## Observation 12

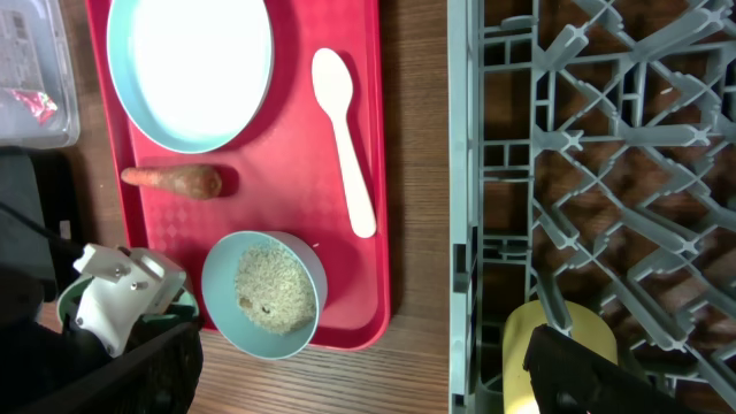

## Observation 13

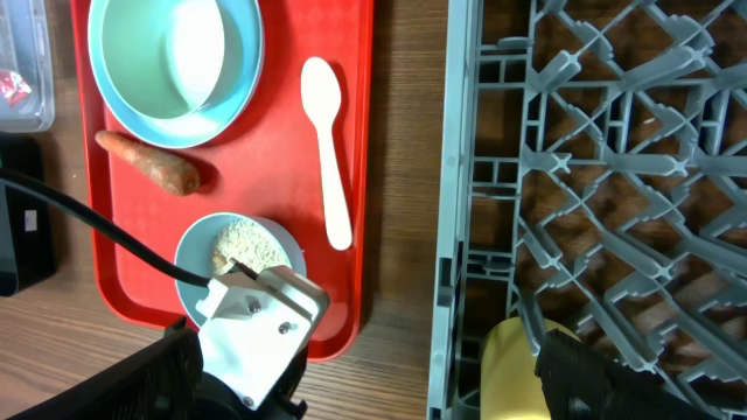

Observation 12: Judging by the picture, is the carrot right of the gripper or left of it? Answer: left
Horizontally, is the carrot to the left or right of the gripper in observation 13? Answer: left
